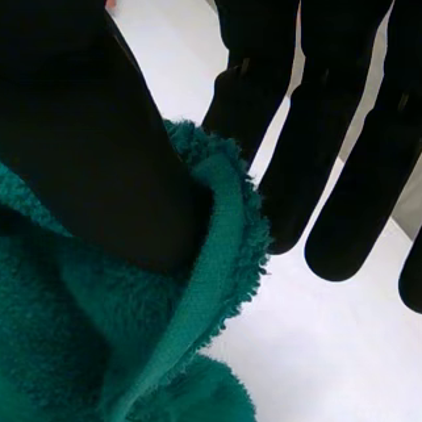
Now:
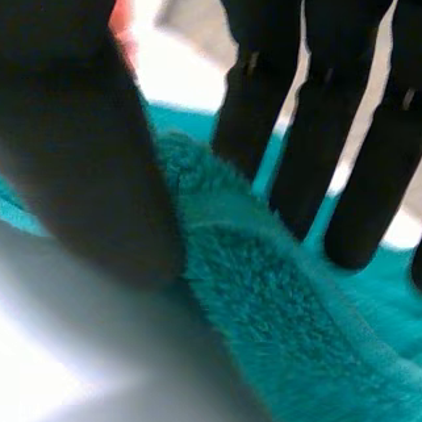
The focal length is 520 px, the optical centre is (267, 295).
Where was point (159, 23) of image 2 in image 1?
out of view
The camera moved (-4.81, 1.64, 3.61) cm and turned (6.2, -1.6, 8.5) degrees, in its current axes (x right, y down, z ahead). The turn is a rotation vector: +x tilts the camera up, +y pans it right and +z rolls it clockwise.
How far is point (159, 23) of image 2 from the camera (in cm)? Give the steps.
Same point in image 1: out of view, so can't triangulate
Depth by eye ≈ 85.2 cm
